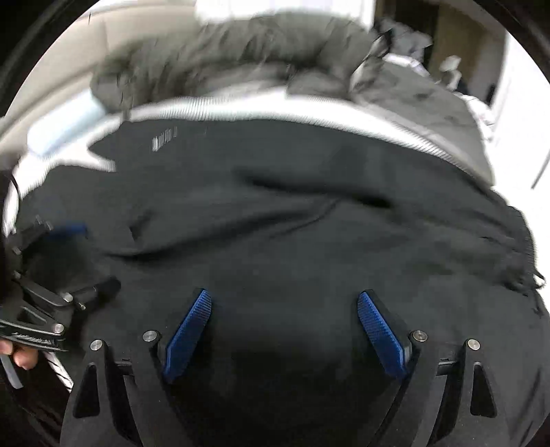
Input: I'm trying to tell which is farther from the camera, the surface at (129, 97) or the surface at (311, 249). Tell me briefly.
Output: The surface at (129, 97).
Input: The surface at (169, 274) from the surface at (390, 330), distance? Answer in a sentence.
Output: I get 12.8 centimeters.
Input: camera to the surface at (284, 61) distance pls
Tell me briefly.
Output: Around 50.4 centimeters.
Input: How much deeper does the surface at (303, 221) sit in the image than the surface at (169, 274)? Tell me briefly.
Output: About 3.1 centimeters further away.
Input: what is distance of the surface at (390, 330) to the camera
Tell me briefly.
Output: Depth: 6.8 centimeters.
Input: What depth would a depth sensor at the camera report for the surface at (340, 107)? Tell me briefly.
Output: Roughly 45.8 centimeters from the viewpoint.
